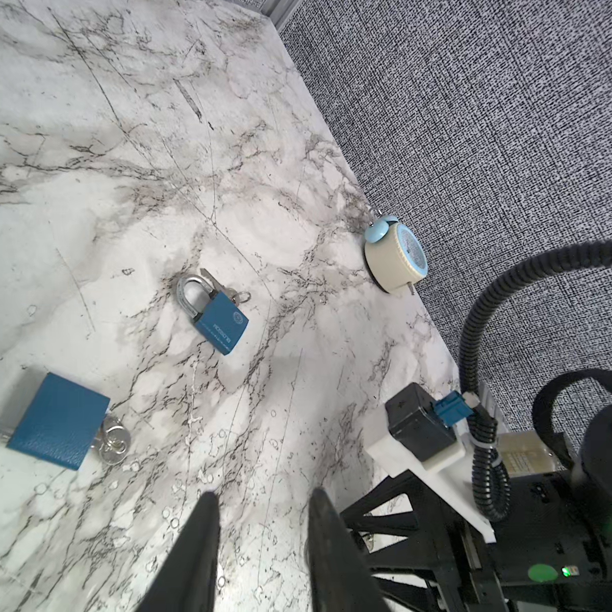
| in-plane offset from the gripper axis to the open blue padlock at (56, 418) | Left 103 mm, down 35 mm |
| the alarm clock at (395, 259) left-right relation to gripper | Right |
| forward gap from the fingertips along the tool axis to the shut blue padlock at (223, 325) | 170 mm |
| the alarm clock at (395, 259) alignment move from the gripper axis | Right 181 mm, down 54 mm |
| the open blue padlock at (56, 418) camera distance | 174 mm |
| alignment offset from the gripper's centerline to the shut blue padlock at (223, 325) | Left 26 mm, down 37 mm |
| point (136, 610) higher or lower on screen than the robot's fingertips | Lower |
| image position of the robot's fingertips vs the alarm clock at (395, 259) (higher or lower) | Lower |
